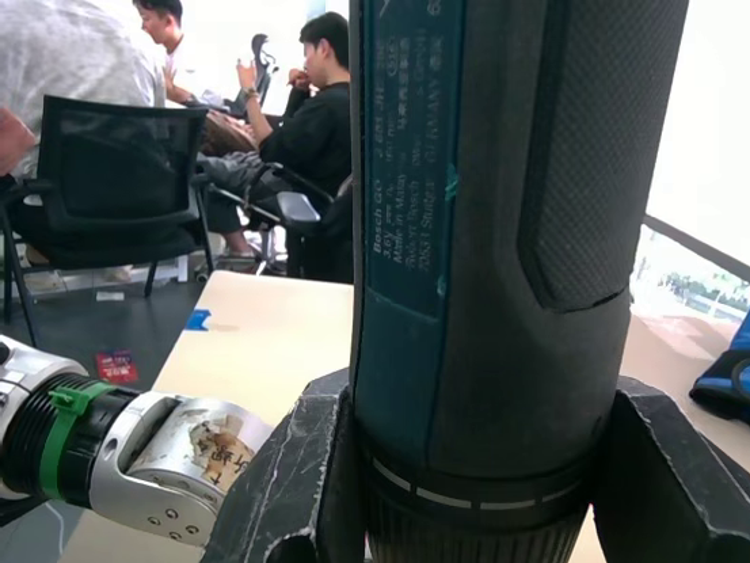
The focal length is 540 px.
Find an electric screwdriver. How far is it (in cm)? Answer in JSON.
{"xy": [505, 156], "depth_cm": 5.4}
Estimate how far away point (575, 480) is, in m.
0.074
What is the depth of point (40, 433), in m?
0.231
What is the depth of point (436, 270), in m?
0.059
